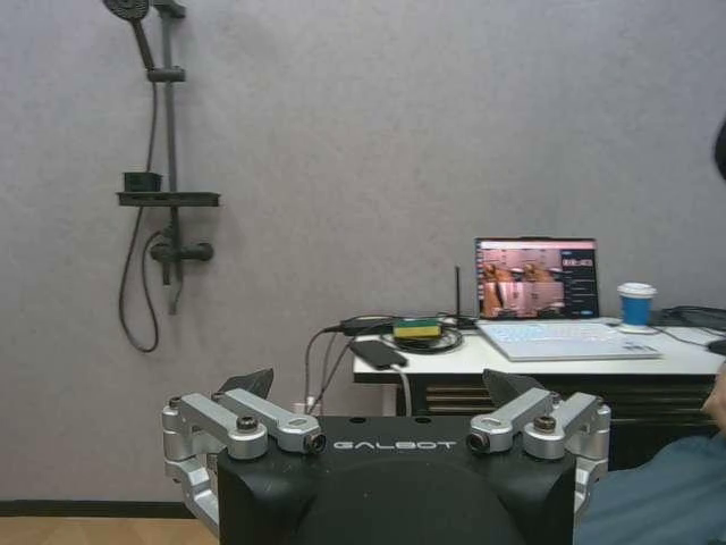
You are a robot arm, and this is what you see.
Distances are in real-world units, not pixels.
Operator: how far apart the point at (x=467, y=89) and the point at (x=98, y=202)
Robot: Just about 1.22 metres.
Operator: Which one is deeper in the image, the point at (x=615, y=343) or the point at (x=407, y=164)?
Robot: the point at (x=407, y=164)
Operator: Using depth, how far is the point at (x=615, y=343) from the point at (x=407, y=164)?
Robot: Roughly 0.76 metres in a straight line.
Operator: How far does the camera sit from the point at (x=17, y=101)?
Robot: 1.38 metres from the camera.
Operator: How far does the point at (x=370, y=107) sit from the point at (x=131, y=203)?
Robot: Looks like 0.76 metres.
